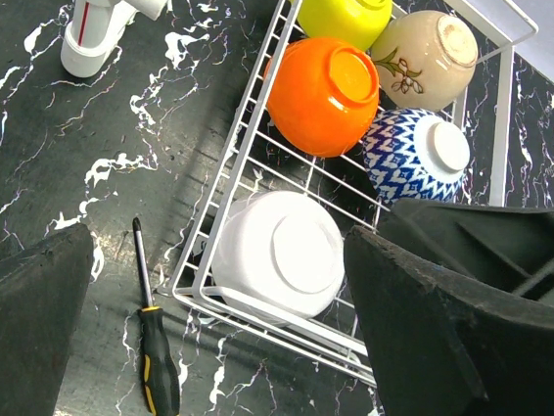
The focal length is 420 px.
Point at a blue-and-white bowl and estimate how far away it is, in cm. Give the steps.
Position in the image: (416, 149)
Edge pixels: (364, 156), (469, 152)
Size in the image = sqrt((469 - 364)^2 + (156 - 152)^2) = 105 px
Physical size: about 9.7 cm
Distance from the camera = focal length * physical size / size in the image = 420 * 9.7 / 105 = 38.8 cm
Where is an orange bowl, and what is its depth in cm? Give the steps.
Position in the image: (321, 105)
Edge pixels: (302, 150), (346, 43)
Size in the image = sqrt((346 - 302)^2 + (150 - 43)^2) = 116 px
Physical size: about 9.9 cm
Distance from the camera = focal length * physical size / size in the image = 420 * 9.9 / 116 = 35.8 cm
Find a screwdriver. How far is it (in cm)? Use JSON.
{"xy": [160, 377], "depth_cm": 31.2}
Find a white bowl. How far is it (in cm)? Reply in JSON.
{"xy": [278, 258], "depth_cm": 29.0}
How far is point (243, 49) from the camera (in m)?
0.446
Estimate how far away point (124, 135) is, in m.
0.369
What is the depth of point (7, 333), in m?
0.090
